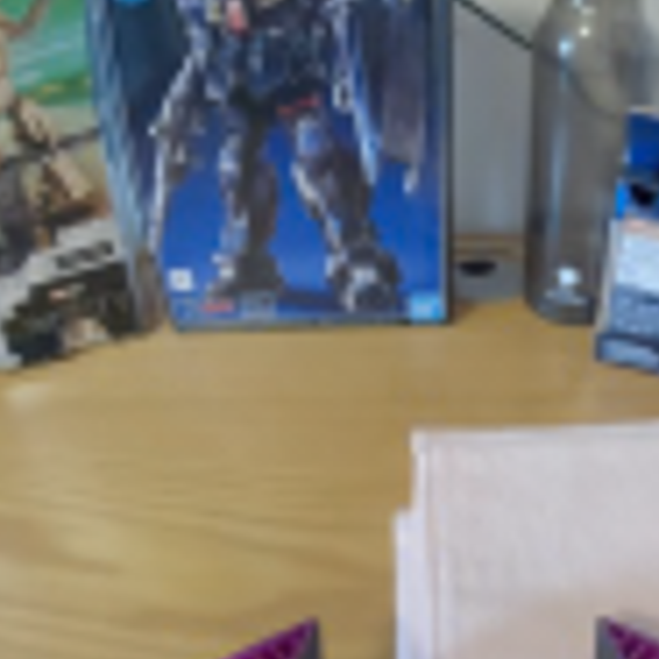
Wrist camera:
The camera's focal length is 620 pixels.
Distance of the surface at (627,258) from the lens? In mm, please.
Roughly 304 mm.
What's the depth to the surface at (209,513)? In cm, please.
Approximately 29.5 cm.
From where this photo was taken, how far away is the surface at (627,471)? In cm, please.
Somewhere near 26.3 cm.
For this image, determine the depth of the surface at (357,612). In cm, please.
Its depth is about 23.6 cm.
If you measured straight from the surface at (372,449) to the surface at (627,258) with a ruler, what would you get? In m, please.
~0.171 m
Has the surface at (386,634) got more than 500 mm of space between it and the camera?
No.
